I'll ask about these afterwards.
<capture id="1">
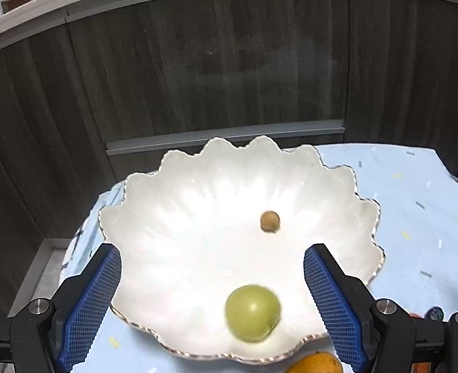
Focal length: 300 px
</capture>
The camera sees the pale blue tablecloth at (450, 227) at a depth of 11.8 inches.
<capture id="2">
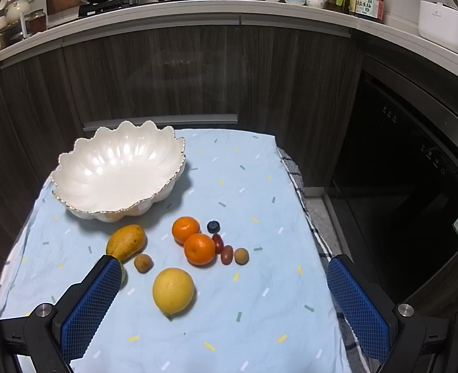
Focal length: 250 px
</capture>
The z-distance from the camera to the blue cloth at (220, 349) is 10.4 inches.
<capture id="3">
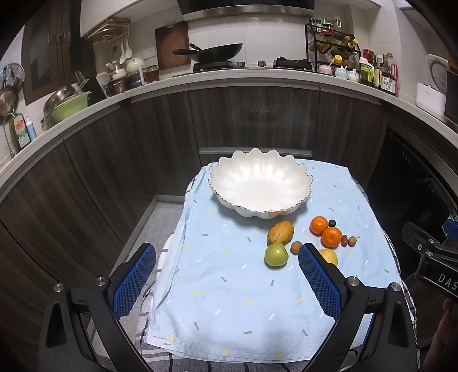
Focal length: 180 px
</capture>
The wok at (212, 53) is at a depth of 27.8 inches.
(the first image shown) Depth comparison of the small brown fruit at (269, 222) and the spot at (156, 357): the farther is the small brown fruit at (269, 222).
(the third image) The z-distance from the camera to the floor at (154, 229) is 41.8 inches.
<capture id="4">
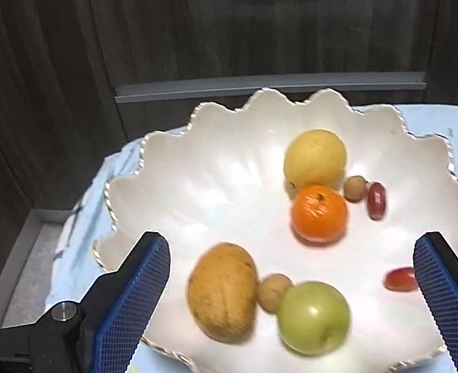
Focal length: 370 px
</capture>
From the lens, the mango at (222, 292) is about 9.4 inches away.
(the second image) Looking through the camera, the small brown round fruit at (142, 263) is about 13.3 inches away.
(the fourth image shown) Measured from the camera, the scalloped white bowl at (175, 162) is 13.1 inches away.
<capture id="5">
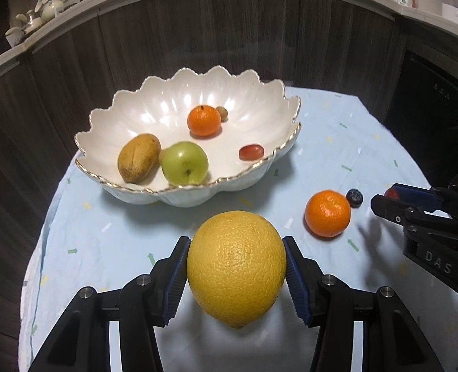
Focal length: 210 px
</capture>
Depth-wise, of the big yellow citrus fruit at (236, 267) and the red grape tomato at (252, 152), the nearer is the big yellow citrus fruit.
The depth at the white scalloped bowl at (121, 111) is 11.0 inches.
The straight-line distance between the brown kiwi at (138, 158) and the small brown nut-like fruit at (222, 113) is 5.8 inches.
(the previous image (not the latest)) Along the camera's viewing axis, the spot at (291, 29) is 21.8 inches out.
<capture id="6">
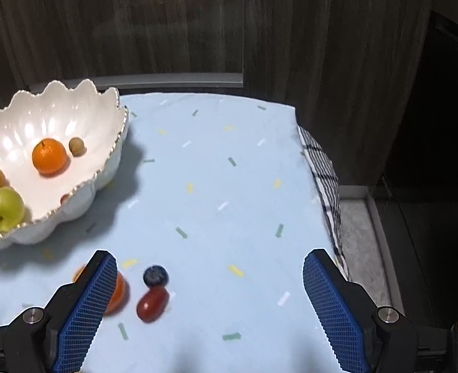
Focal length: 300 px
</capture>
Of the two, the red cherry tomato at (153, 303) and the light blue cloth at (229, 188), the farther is the light blue cloth.
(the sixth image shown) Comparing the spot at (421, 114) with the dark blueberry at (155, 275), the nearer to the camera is the dark blueberry at (155, 275).
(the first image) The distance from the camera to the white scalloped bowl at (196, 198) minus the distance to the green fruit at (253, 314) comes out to 6.0 inches.
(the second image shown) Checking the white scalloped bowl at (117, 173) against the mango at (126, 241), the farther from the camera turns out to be the white scalloped bowl.
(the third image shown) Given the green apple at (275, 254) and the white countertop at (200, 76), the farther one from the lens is the white countertop.
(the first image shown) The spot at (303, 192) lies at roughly 14.1 inches from the camera.
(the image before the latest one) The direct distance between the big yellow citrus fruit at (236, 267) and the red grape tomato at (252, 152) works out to 6.7 inches.
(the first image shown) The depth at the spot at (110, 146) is 26.9 inches.
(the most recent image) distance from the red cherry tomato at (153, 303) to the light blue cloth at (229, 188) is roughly 6.0 inches
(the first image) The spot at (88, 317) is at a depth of 3.0 inches.
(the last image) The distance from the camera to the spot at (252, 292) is 9.6 inches.
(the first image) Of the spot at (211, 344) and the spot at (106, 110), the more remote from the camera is the spot at (106, 110).
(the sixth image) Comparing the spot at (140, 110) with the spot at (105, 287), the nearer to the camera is the spot at (105, 287).
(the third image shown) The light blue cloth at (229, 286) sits 12.0 inches from the camera.
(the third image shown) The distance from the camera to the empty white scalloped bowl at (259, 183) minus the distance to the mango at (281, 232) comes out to 7.0 inches.
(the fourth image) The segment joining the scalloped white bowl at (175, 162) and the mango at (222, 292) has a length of 5.4 inches.
